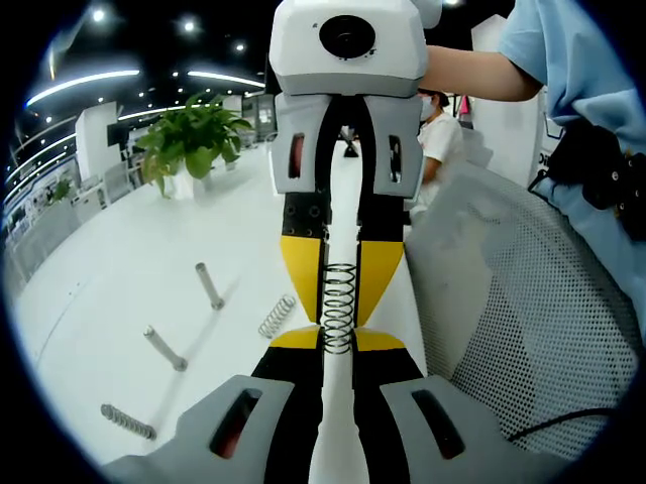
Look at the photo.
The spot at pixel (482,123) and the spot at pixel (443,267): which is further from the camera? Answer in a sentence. The spot at pixel (482,123) is the farther one.
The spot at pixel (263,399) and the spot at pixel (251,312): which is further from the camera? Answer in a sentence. The spot at pixel (251,312) is the farther one.
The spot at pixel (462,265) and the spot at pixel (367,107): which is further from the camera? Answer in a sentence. The spot at pixel (462,265) is the farther one.
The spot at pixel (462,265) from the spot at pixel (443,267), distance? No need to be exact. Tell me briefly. Around 3 cm, point to point.
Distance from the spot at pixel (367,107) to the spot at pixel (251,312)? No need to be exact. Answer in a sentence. The distance is about 22 cm.
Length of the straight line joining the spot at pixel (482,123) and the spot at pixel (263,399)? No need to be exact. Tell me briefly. 192 cm
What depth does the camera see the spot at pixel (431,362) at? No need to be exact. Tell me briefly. Roughly 17 cm from the viewpoint.
